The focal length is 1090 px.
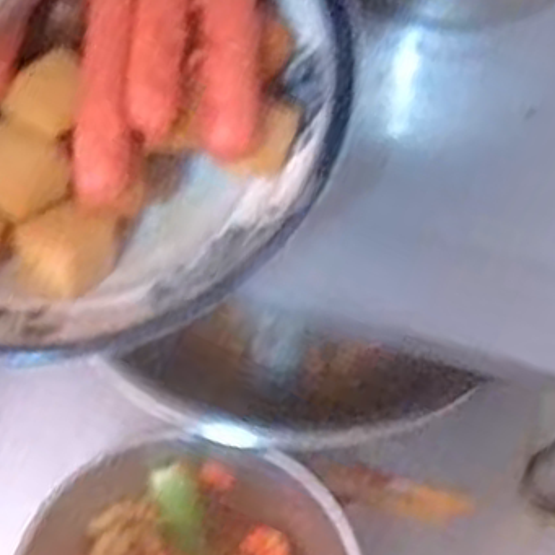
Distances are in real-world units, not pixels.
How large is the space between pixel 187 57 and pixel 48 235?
8.2 centimetres

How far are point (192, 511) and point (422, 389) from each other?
150 millimetres

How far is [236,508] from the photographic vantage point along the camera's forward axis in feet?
2.038

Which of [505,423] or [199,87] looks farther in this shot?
[505,423]

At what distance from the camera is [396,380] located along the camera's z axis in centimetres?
64.0

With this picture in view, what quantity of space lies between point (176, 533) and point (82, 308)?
27.5cm

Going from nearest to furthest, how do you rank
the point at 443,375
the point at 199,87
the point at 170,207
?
the point at 199,87 < the point at 170,207 < the point at 443,375

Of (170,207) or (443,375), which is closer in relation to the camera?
(170,207)

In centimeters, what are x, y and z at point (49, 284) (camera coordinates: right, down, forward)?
(-8.0, 0.2, 38.4)

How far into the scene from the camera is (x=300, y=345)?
25.84 inches

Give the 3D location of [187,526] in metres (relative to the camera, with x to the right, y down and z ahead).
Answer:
(-0.051, 0.143, 0.620)

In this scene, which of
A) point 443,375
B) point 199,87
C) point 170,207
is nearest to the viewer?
point 199,87

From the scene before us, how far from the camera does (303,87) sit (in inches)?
15.35

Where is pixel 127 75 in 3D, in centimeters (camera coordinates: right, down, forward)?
(-4.9, -6.6, 35.6)

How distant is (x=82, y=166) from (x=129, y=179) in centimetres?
1.8

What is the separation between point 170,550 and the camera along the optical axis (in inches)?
24.33

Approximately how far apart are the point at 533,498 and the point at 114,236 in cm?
35.2

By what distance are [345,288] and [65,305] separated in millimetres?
299

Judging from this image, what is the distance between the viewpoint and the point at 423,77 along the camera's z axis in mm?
565

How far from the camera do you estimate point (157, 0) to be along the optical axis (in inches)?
14.37

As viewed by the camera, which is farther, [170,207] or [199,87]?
[170,207]

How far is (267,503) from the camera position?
0.620m

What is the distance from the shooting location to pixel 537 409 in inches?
25.99
